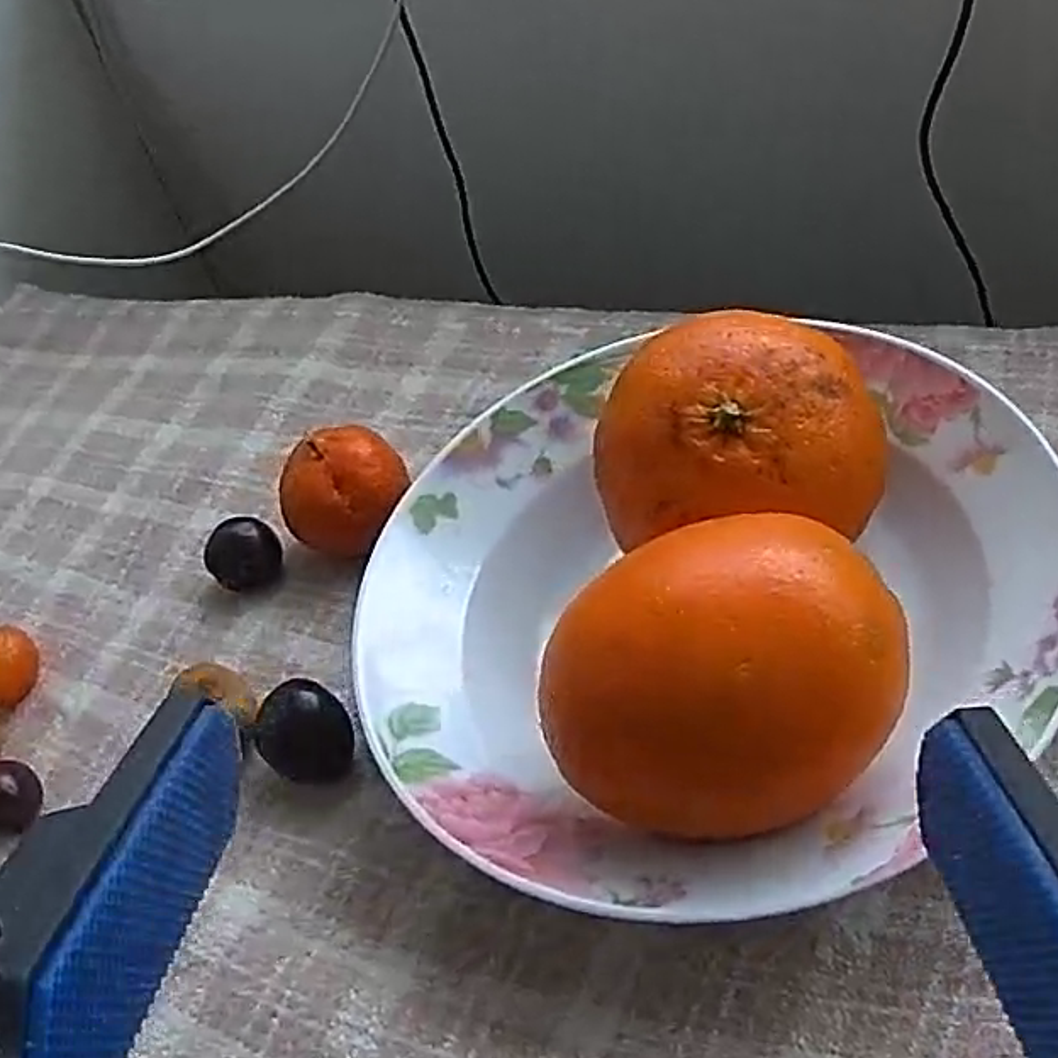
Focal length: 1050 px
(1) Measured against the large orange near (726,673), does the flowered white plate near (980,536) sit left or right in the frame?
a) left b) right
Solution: b)
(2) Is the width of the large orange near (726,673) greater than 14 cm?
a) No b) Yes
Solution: a)
